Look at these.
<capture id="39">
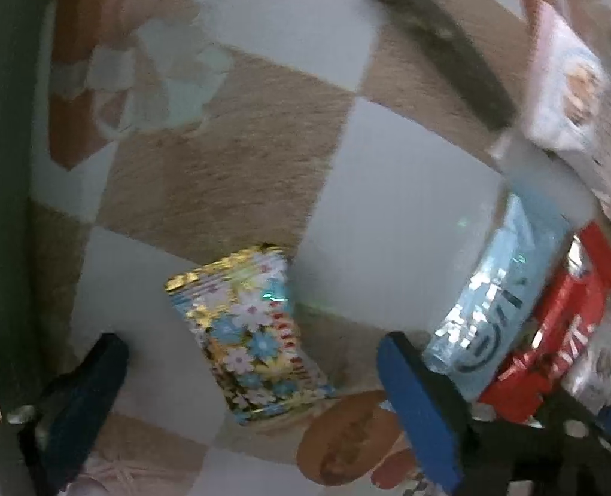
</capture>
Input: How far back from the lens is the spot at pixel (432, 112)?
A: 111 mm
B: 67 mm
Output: A: 111 mm
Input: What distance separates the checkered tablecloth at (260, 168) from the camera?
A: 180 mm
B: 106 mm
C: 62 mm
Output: B: 106 mm
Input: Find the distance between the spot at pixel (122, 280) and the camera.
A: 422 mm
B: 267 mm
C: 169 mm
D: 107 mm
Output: D: 107 mm
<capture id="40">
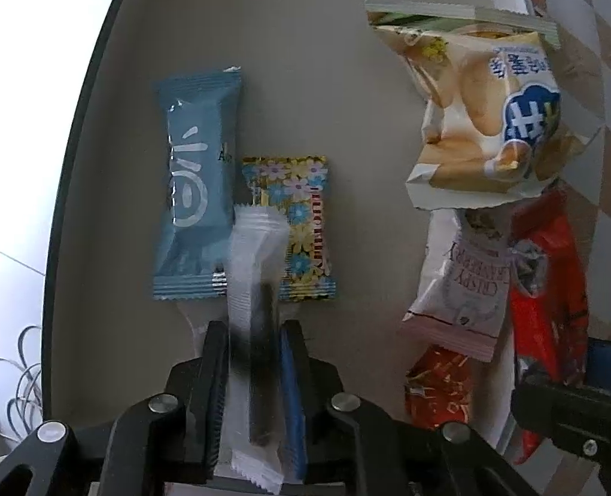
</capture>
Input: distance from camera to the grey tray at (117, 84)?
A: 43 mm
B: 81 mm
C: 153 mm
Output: C: 153 mm
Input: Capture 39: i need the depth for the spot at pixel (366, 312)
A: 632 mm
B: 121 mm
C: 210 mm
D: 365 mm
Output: B: 121 mm
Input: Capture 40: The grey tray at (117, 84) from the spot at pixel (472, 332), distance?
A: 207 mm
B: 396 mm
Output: A: 207 mm
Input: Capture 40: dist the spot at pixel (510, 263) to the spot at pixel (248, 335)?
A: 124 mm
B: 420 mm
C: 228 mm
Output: A: 124 mm
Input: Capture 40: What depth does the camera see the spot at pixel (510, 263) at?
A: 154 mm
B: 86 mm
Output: A: 154 mm
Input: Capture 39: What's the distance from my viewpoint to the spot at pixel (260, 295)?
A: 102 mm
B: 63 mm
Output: A: 102 mm
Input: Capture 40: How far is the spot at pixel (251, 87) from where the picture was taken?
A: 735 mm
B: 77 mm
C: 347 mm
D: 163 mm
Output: D: 163 mm
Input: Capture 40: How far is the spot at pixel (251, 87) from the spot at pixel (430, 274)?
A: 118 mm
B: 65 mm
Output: A: 118 mm
